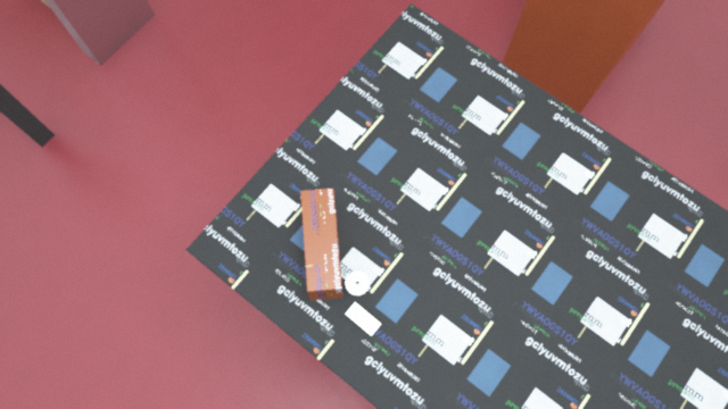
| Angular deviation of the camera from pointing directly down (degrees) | 19 degrees |
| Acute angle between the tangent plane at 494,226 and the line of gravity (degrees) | 90 degrees |
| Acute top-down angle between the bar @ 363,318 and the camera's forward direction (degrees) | 50 degrees |
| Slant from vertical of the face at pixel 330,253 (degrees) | 90 degrees |
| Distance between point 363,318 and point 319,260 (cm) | 14.2cm |
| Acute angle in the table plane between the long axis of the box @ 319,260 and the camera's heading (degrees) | 6 degrees |
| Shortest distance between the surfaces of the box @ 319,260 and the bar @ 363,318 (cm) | 2.5cm |
